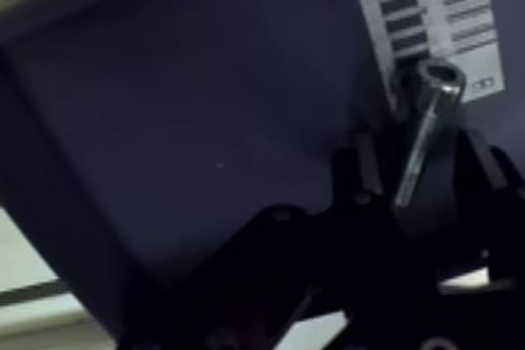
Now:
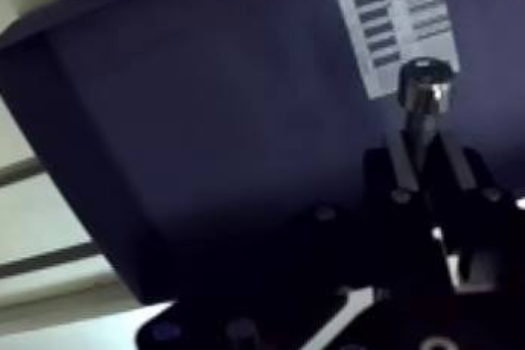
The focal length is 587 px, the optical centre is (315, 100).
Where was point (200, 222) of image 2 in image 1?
[193, 261]
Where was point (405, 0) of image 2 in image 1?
[443, 6]
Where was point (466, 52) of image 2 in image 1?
[512, 67]
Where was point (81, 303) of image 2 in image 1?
[63, 340]
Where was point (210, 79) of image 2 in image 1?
[202, 101]
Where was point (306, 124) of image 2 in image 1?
[319, 152]
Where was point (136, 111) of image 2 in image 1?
[113, 139]
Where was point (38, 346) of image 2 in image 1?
out of view
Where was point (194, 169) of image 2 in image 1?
[184, 203]
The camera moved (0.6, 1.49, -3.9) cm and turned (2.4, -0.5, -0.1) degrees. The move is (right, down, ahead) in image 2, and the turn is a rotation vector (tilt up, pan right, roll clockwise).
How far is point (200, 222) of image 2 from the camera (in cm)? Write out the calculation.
Match in image 1: (193, 261)
Lens distortion: too large to triangulate
Depth ≈ 23.9 cm
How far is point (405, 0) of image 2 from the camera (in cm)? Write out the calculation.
Match in image 1: (443, 6)
Lens distortion: small
Without the rotation = (443, 6) rotated by (-2.4, 0.5, 0.1) degrees = (448, 31)
Parallax in x = 448 - 405 = 43 px
Pixels from centre = 448 - 315 = 133 px
Depth = (focal length · move right - pixels from centre · move ahead) / parallax = (587 · 0.6 - 133 · (-3.9)) / 43 = (352.2 - (-518.7)) / 43 = 870.9 / 43 = 20.3 cm
